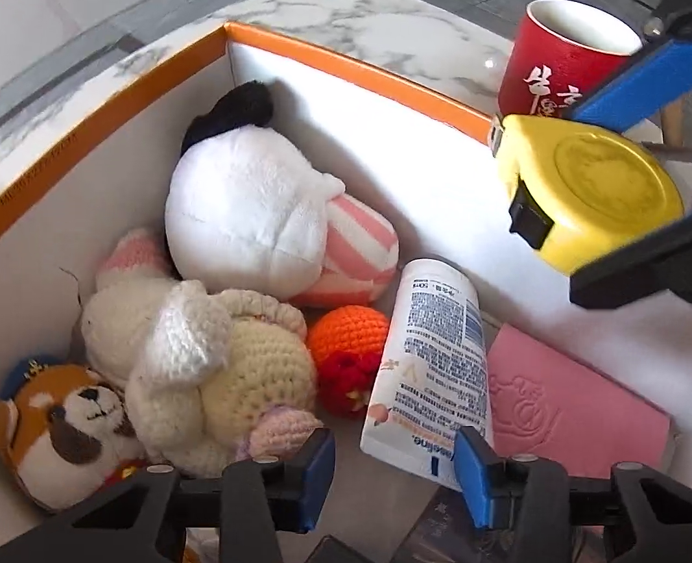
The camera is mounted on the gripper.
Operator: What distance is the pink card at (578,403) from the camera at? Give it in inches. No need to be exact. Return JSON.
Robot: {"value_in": 7}
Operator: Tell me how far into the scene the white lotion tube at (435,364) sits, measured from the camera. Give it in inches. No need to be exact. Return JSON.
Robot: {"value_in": 6}
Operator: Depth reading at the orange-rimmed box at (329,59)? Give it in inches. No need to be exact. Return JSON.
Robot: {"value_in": 7}
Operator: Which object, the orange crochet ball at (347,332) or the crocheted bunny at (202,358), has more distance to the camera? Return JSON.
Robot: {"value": "orange crochet ball"}
